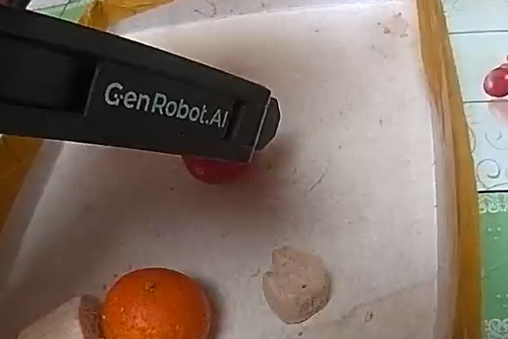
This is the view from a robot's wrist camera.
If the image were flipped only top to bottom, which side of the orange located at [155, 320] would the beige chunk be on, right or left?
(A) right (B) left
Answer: (A) right
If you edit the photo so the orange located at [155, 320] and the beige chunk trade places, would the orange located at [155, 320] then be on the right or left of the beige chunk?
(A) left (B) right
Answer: (B) right
